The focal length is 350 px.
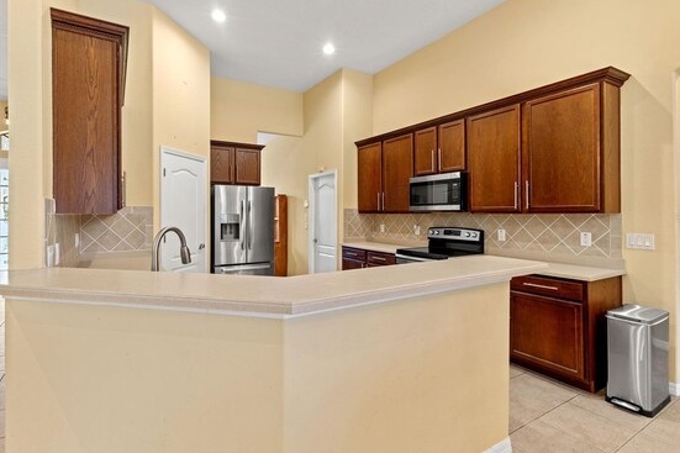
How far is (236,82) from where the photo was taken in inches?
216

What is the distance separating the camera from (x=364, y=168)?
5.13 metres

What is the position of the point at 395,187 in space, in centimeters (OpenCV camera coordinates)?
(72, -53, 462)

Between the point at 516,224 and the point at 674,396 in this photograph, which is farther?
the point at 516,224

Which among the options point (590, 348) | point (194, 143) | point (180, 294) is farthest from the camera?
point (194, 143)

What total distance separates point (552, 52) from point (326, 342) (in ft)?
11.4

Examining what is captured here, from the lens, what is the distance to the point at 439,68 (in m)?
4.34

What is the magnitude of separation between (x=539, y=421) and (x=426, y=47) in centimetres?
419

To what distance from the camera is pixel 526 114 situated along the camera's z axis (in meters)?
3.15

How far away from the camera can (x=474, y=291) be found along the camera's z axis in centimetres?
171

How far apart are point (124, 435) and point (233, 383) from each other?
51 centimetres

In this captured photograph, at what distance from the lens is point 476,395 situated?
1.75 meters

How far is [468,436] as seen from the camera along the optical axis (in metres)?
1.74

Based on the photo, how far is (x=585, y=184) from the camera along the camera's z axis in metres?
2.78

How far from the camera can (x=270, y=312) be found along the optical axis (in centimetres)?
108

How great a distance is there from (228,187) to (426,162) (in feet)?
8.52

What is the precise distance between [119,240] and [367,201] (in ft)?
10.3

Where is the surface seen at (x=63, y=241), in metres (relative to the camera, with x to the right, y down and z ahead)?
(-1.75, 0.09, 2.13)

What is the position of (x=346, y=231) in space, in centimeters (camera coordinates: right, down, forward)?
(8, 7, 528)

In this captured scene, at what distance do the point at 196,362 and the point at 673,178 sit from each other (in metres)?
3.31

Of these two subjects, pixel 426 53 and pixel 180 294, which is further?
pixel 426 53

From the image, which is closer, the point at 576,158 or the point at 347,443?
the point at 347,443

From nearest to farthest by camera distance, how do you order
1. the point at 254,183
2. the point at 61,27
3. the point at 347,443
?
the point at 347,443, the point at 61,27, the point at 254,183
